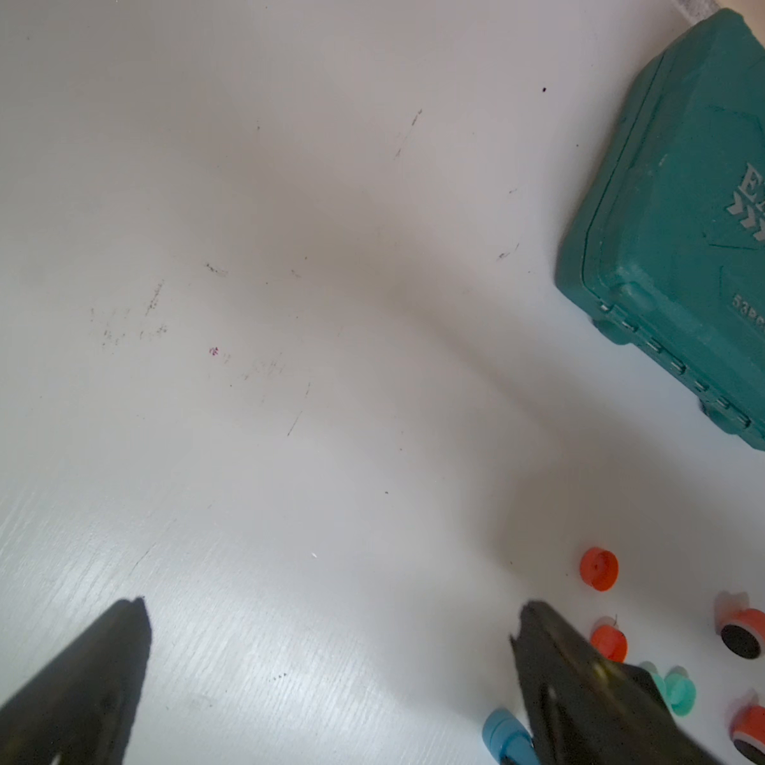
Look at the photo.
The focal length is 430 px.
left/right shift for the red cap near x=599, y=564 ... right by 19 centimetres
fingertip plane to the red cap near x=599, y=564 ... 15 centimetres
